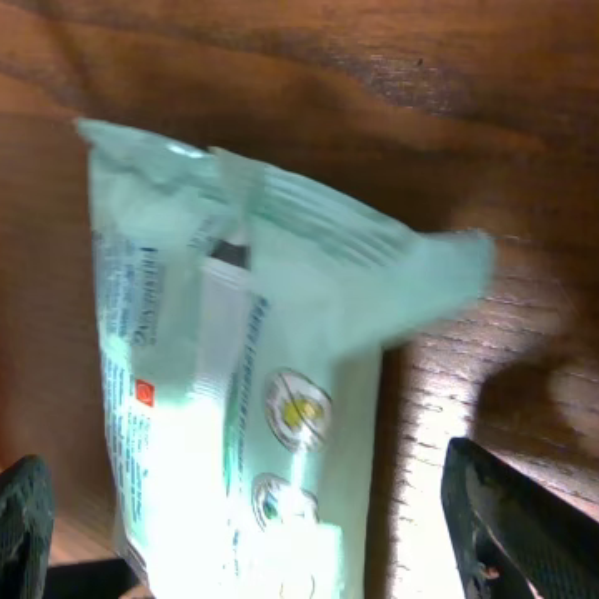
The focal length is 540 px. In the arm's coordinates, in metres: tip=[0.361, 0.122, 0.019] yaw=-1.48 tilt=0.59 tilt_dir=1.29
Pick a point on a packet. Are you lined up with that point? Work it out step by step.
Packet: pixel (262, 282)
Spot straight below the gripper: (240, 487)
Offset right in the image ≈ 0.004 m
Offset up in the image ≈ 0.039 m
Image right, in the arm's axes = (cos(yaw), sin(yaw)) = (cos(-1.48), sin(-1.48)) = (0.091, -0.996)
Image up, in the arm's axes = (-sin(yaw), cos(yaw)) = (0.996, 0.091)
Move = offset right × image right + offset up × image up = 0.004 × (0.091, -0.996) + 0.039 × (0.996, 0.091) = (0.039, 0.000) m
Target = tip + move = (0.361, 0.122) + (0.039, 0.000) = (0.400, 0.122) m
Distance to move = √(0.039² + 0.000²) = 0.039 m
Lined up (within 0.02 m)? 0.039 ≥ 0.02, so no
